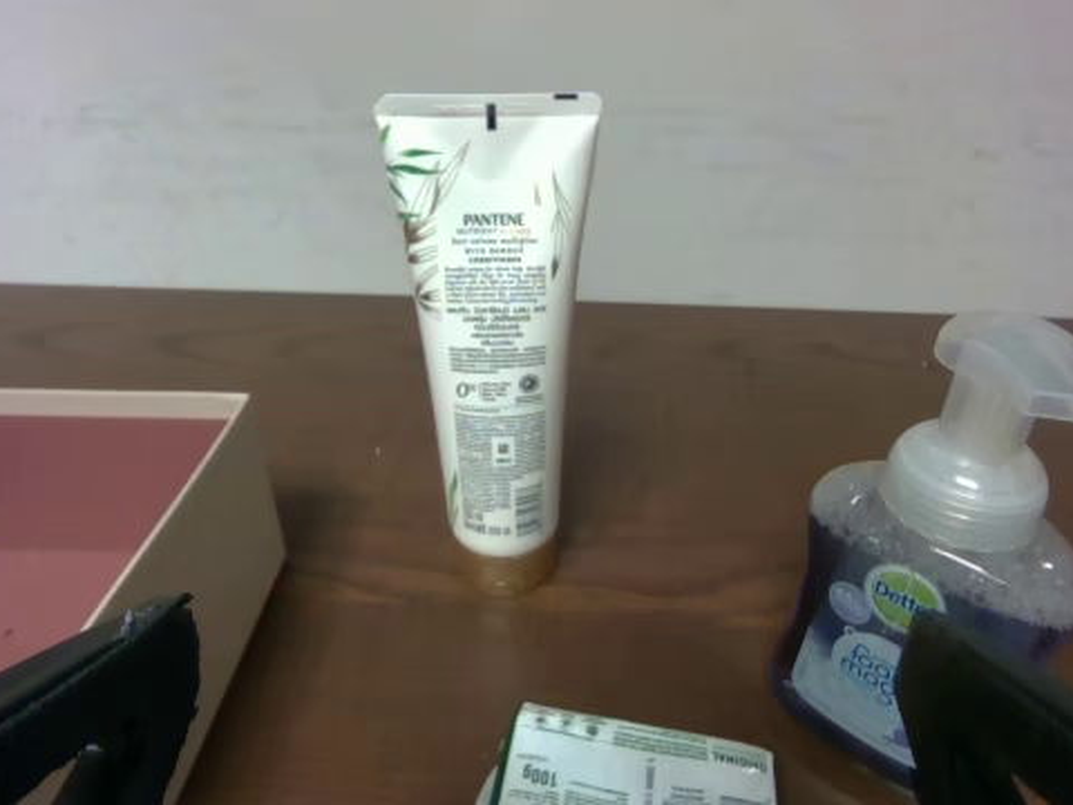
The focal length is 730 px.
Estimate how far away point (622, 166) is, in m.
0.548
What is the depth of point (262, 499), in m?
0.316
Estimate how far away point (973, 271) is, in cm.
56.5
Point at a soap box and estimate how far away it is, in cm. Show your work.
Location: (640, 768)
Endpoints: (504, 753), (770, 753)
Span in pixels = 770 - 504 = 266 px
Physical span ~ 8.6 cm
Distance from the camera = focal length * physical span / span in pixels = 730 * 8.6 / 266 = 23.6 cm
